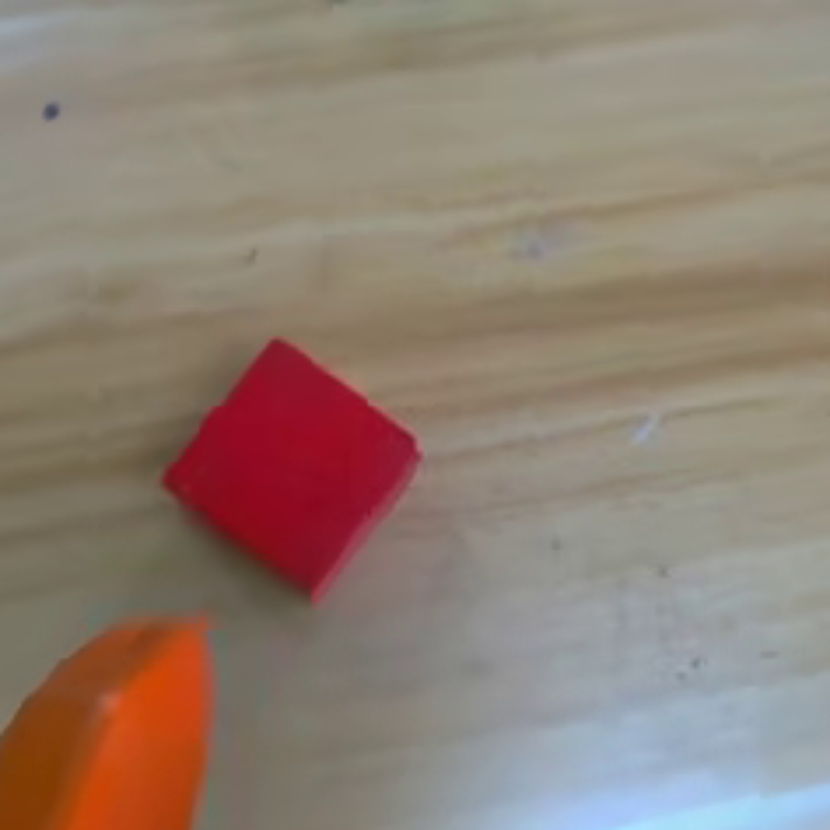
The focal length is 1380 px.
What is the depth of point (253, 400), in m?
0.291
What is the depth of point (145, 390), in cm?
32.7
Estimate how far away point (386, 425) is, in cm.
29.3
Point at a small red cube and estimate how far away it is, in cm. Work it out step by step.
Pixel: (299, 467)
Edge pixels: (217, 407), (373, 527)
Span in pixels = √((373 − 217)² + (527 − 407)²) = 197 px
True span ≈ 4.1 cm
Distance from the camera = focal length × true span ÷ span in pixels = 1380 × 4.1 ÷ 197 = 28.7 cm
